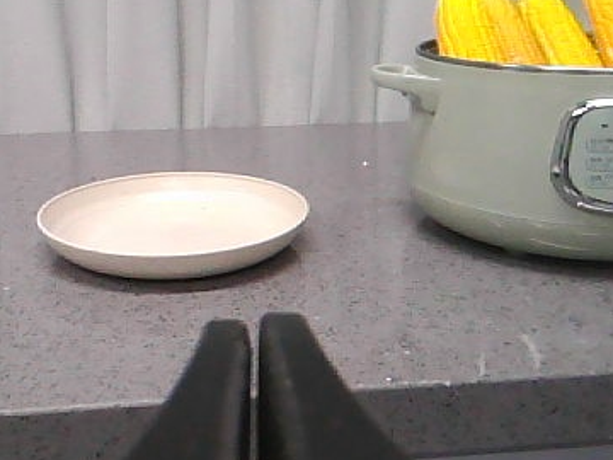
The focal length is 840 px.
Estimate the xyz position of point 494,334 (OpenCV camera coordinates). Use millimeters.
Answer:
(104, 58, 489)

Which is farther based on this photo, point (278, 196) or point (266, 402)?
point (278, 196)

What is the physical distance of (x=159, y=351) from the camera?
46.0cm

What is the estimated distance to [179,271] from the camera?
0.532m

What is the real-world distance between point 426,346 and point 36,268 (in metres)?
0.271

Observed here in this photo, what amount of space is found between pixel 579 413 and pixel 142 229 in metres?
0.321

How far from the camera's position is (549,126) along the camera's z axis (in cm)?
53.9

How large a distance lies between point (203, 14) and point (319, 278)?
0.530 meters

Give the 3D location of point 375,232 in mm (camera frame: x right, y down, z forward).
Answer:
(52, 2, 645)

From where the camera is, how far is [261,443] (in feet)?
0.365

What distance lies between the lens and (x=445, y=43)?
0.653 m

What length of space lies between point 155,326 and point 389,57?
63.0 centimetres

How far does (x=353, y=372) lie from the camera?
1.457 feet

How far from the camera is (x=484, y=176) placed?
570mm

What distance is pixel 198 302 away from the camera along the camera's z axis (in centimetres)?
52.2

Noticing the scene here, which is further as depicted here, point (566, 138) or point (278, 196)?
point (278, 196)

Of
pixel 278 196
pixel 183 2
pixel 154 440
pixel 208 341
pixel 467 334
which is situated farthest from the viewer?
pixel 183 2

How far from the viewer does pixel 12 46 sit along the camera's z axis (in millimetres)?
949

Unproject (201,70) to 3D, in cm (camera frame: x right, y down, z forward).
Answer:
(-12.6, -19.2, 100.3)

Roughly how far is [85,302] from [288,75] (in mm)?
564

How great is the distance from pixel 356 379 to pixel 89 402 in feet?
0.436

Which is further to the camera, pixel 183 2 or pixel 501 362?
pixel 183 2

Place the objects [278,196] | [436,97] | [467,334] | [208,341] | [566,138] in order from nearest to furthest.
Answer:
[208,341], [467,334], [566,138], [436,97], [278,196]
